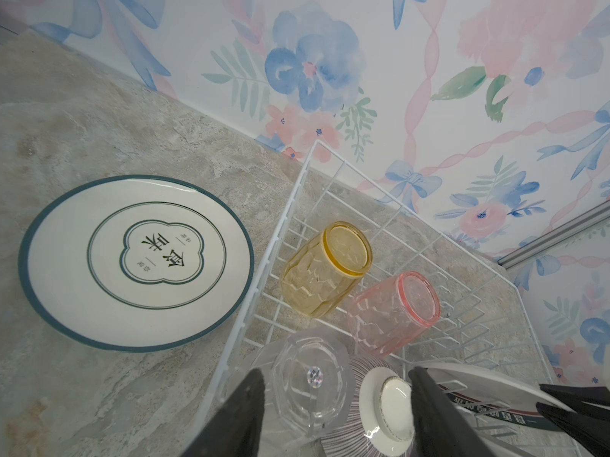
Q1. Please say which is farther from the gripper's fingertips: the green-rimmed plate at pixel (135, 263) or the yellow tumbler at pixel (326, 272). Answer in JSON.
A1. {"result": "green-rimmed plate"}

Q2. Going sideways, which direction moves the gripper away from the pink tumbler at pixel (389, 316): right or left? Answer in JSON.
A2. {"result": "left"}

